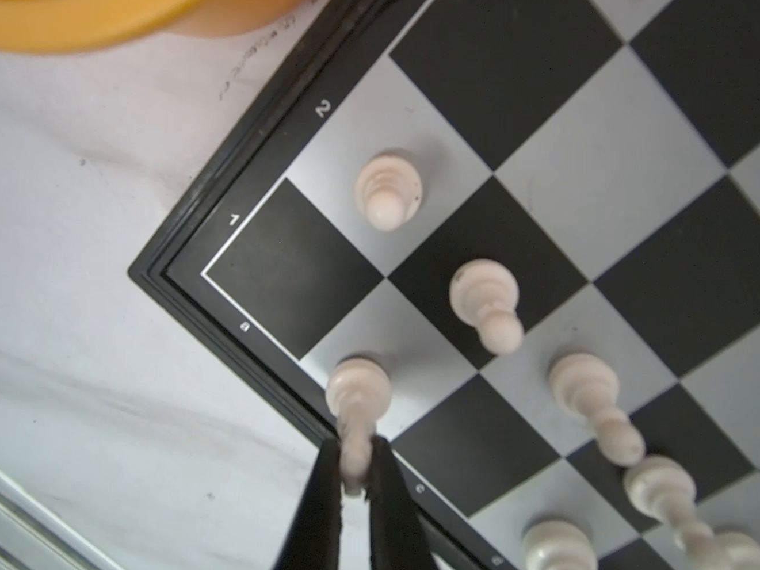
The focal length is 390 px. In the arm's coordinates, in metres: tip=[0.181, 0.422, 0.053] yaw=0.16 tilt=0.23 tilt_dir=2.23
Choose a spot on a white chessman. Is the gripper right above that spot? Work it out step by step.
White chessman: pixel (359, 390)
Going straight down, the gripper lands at: (347, 458)
Gap right in the image ≈ 0.003 m
Gap up in the image ≈ 0.010 m
Image right, in the arm's axes = (cos(yaw), sin(yaw)) = (cos(0.16), sin(0.16)) = (0.987, 0.159)
Image up, in the arm's axes = (-sin(yaw), cos(yaw)) = (-0.159, 0.987)
Move = gap right * image right + gap up * image up = 0.003 * (0.987, 0.159) + 0.010 * (-0.159, 0.987) = (0.001, 0.010) m
New position = tip + move = (0.181, 0.422) + (0.001, 0.010) = (0.182, 0.432) m
Distance to move = sqrt(0.001^2 + 0.010^2) = 0.010 m
Lined up (within 0.02 m)? 0.010 < 0.02, so yes
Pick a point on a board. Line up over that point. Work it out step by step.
Board: pixel (698, 109)
Going straight down, the gripper lands at: (347, 458)
Gap right in the image ≈ 0.075 m
Gap up in the image ≈ 0.076 m
Image right, in the arm's axes = (cos(yaw), sin(yaw)) = (cos(0.16), sin(0.16)) = (0.987, 0.159)
Image up, in the arm's axes = (-sin(yaw), cos(yaw)) = (-0.159, 0.987)
Move = gap right * image right + gap up * image up = 0.075 * (0.987, 0.159) + 0.076 * (-0.159, 0.987) = (0.062, 0.087) m
New position = tip + move = (0.181, 0.422) + (0.062, 0.087) = (0.243, 0.509) m
Distance to move = sqrt(0.062^2 + 0.087^2) = 0.107 m
Lined up to begin with (within 0.02 m)? 0.107 >= 0.02, so no
